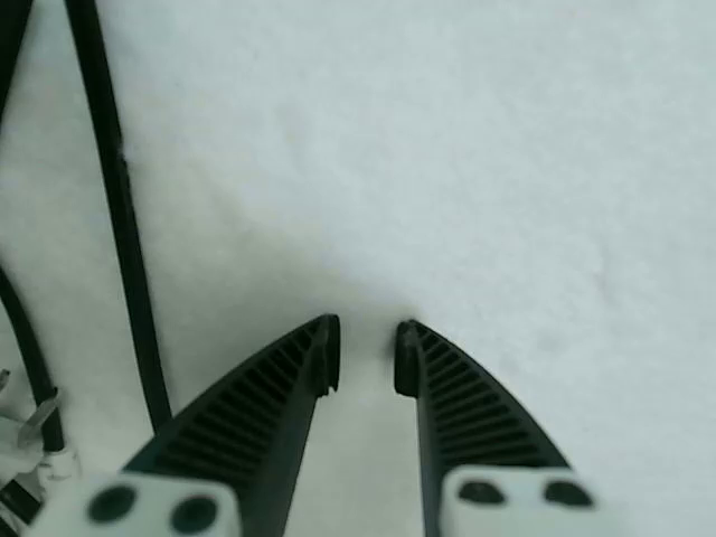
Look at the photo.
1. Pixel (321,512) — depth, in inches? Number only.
6.4
